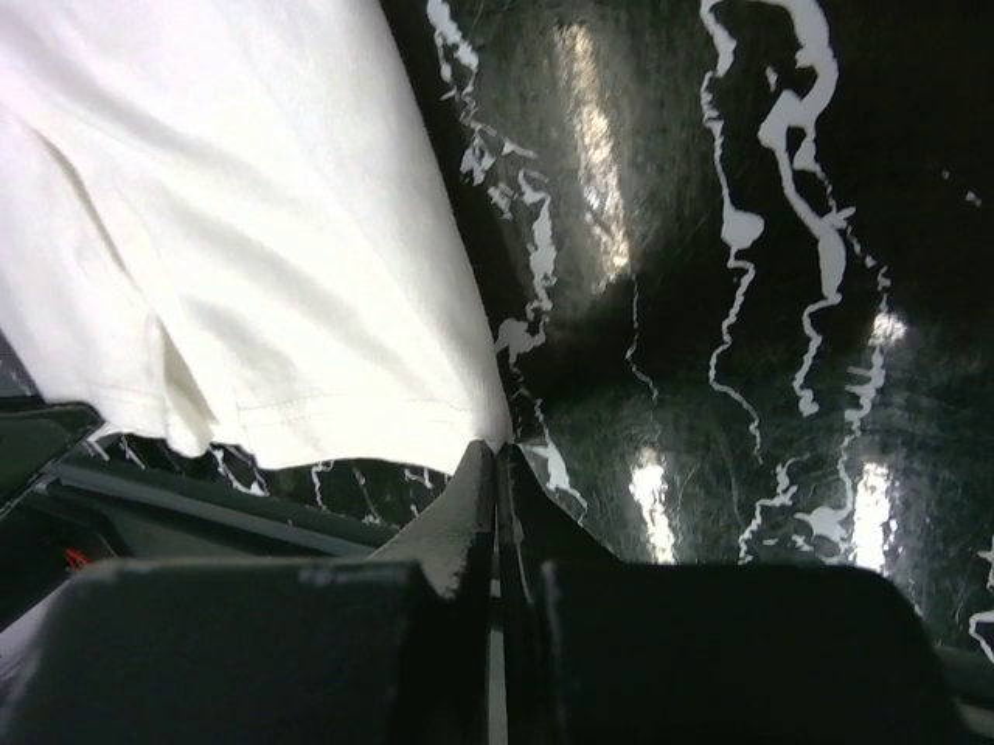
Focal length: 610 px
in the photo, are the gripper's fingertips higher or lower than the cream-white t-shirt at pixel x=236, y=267 lower
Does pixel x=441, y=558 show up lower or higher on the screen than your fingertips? lower
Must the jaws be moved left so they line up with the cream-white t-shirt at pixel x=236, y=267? yes
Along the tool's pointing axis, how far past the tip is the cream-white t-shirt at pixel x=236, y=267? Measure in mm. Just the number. 51
